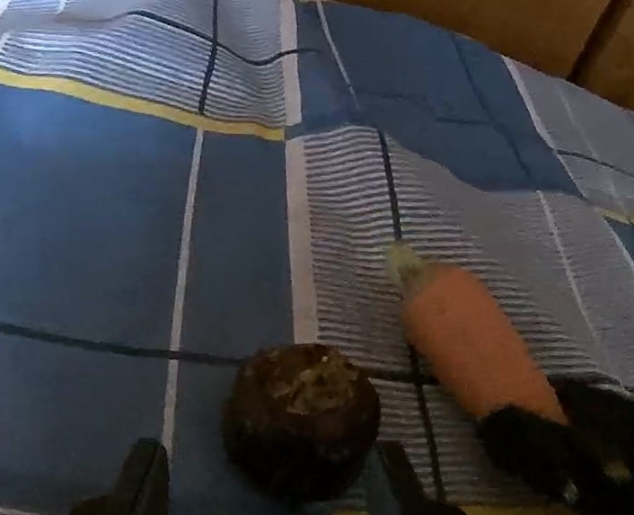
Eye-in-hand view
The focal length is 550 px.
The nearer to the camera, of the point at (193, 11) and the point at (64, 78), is the point at (64, 78).
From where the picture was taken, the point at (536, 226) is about 24.0 cm away.
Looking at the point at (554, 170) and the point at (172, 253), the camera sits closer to the point at (172, 253).
